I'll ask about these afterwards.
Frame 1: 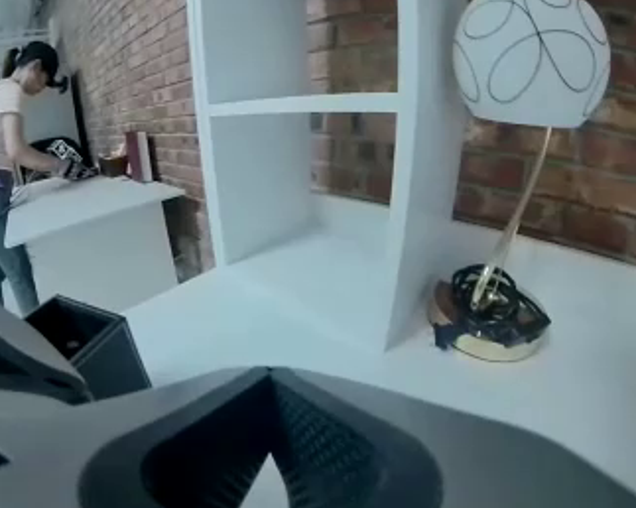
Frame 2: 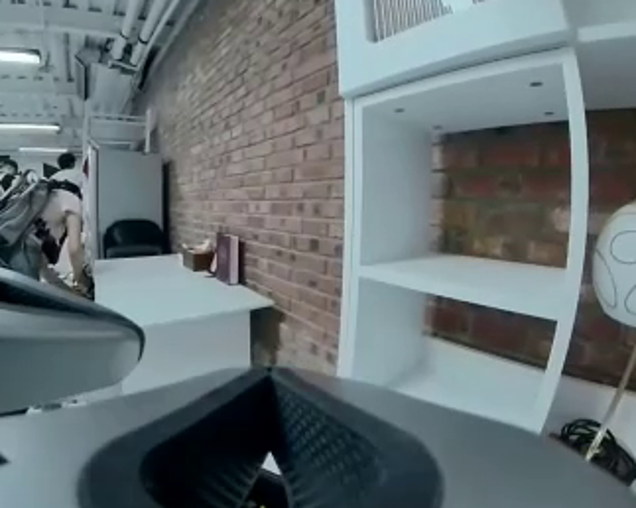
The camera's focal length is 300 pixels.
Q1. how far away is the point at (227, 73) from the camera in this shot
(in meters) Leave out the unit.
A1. 1.26

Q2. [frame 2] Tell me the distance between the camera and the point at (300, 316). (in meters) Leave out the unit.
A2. 1.03

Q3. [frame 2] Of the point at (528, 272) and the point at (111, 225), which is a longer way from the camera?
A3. point at (111, 225)

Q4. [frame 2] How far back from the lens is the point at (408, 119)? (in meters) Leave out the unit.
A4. 0.44

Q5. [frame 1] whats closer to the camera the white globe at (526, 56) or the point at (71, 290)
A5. white globe at (526, 56)

